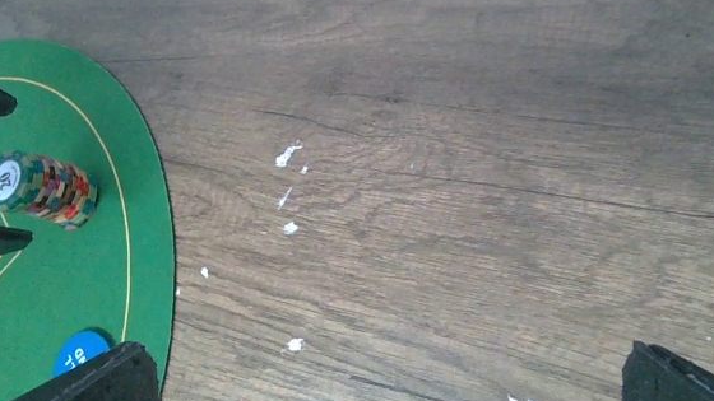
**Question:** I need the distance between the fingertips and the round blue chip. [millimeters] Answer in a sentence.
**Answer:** I estimate 301 millimetres.

